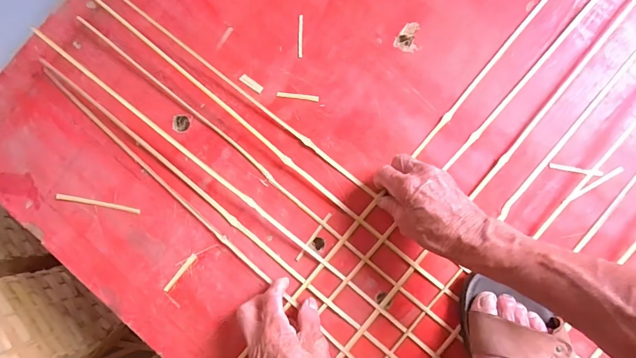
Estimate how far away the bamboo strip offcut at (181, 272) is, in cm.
45.1
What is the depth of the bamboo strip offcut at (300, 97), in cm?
45.9
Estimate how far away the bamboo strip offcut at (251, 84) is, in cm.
46.7
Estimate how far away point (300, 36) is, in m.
0.47
